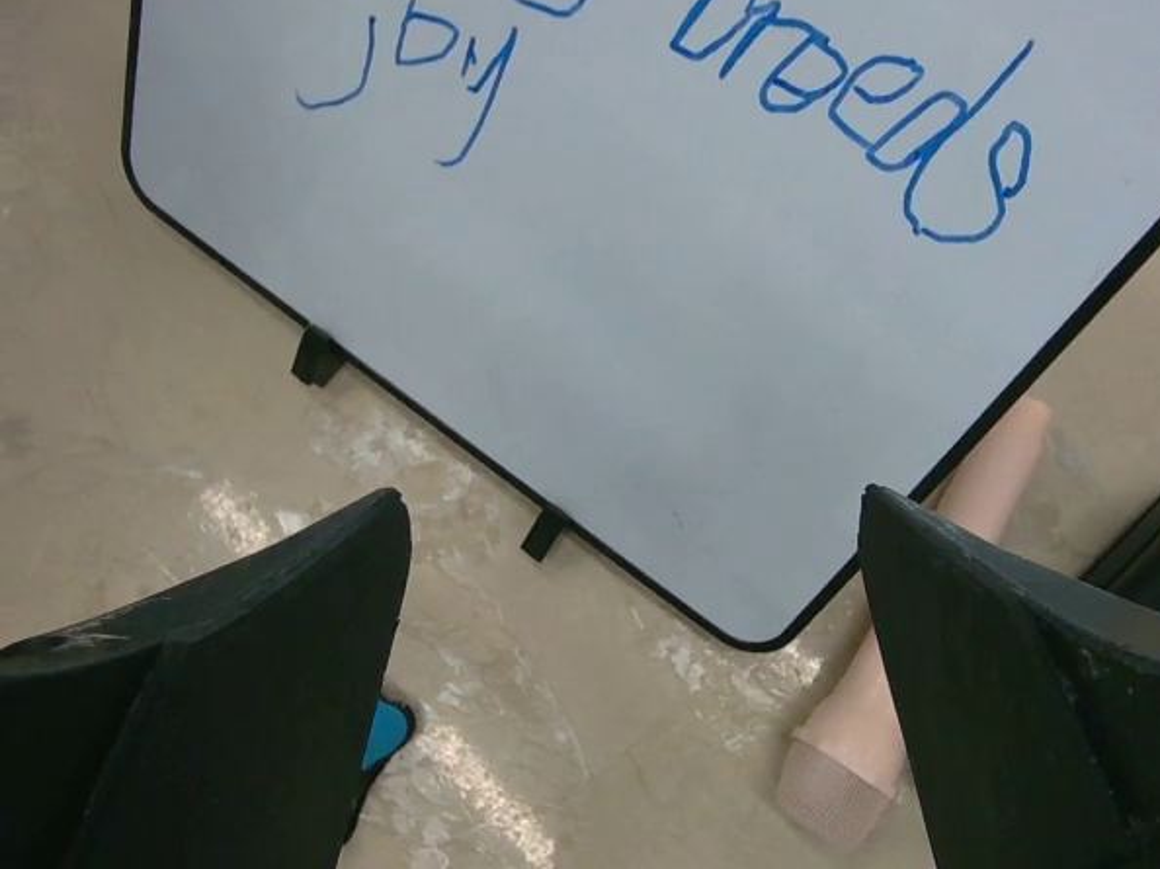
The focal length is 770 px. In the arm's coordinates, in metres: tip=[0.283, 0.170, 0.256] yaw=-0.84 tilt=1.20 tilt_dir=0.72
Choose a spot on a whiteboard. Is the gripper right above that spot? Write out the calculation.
Whiteboard: pixel (713, 223)
Where the gripper would land: (628, 607)
Error right in the picture ~ 0.030 m
Error up in the picture ~ 0.125 m
Picture right, in the arm's axes = (cos(yaw), sin(yaw)) = (cos(-0.84), sin(-0.84)) = (0.667, -0.745)
Picture up, in the arm's axes = (-sin(yaw), cos(yaw)) = (0.745, 0.667)
Move = error right * picture right + error up * picture up = 0.030 * (0.667, -0.745) + 0.125 * (0.745, 0.667) = (0.113, 0.061) m
New position = tip + move = (0.283, 0.170) + (0.113, 0.061) = (0.396, 0.231) m
Distance to move = sqrt(0.113**2 + 0.061**2) = 0.128 m
Lined up (within 0.02 m)? 0.128 >= 0.02, so no
